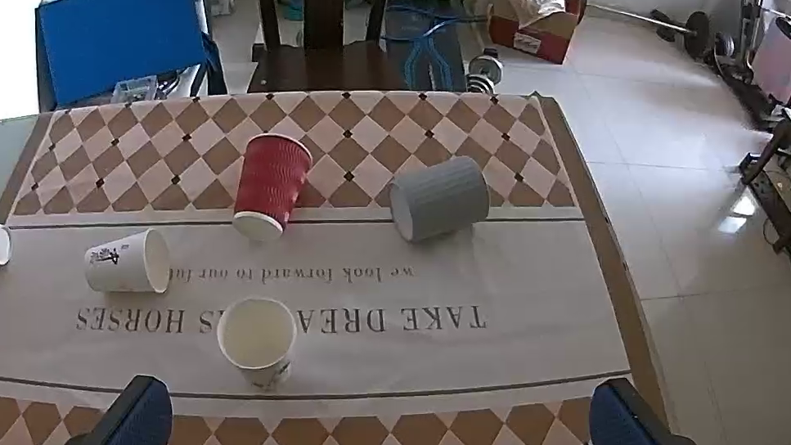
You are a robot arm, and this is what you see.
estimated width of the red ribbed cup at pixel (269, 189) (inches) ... 3.0
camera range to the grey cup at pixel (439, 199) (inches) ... 23.0
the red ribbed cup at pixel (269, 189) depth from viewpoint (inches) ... 23.0
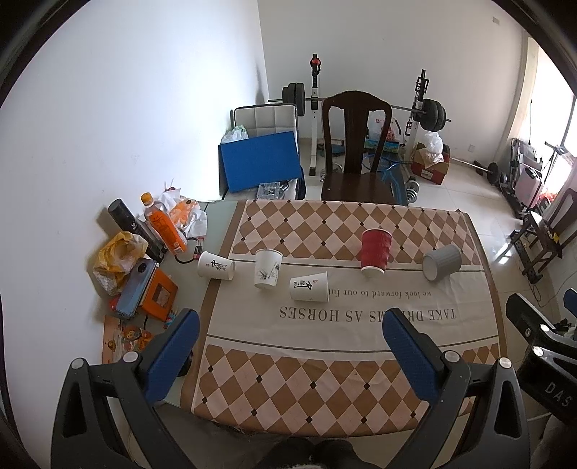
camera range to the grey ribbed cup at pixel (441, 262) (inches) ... 19.3
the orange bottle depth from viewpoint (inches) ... 22.0
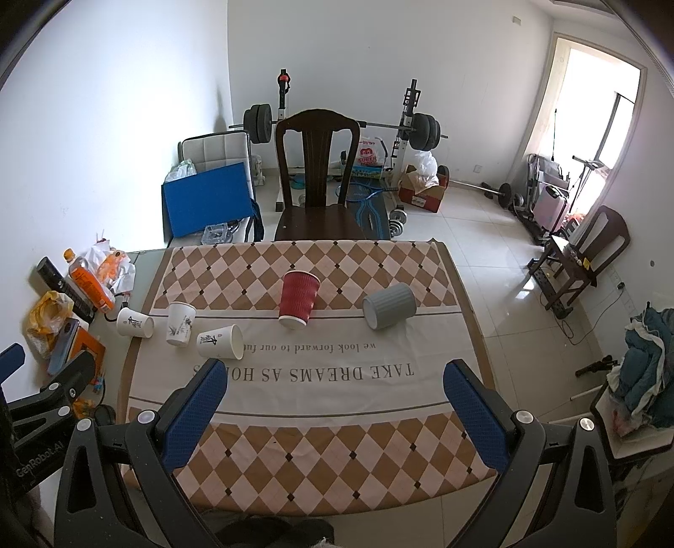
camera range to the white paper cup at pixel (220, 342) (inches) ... 19.2
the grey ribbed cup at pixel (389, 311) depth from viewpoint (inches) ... 21.8
